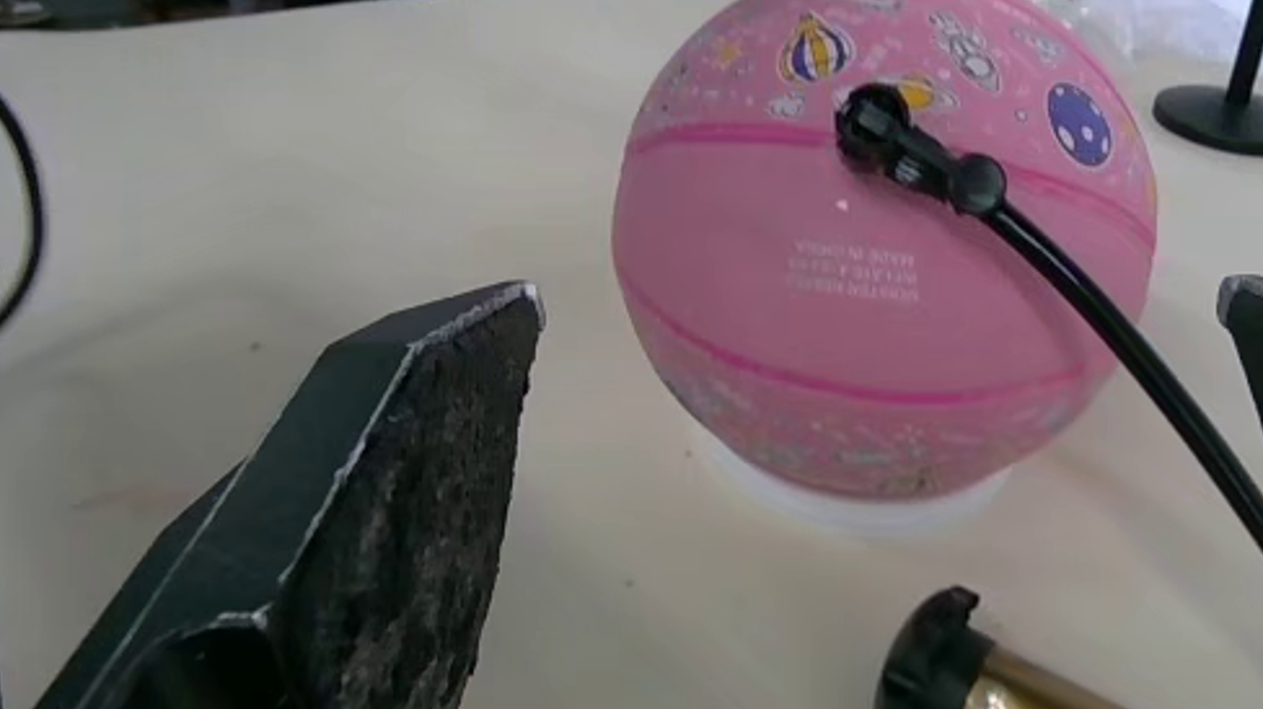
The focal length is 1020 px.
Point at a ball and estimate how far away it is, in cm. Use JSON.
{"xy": [845, 327], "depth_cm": 26.6}
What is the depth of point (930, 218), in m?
0.260
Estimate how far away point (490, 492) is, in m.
0.087
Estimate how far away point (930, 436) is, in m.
0.277
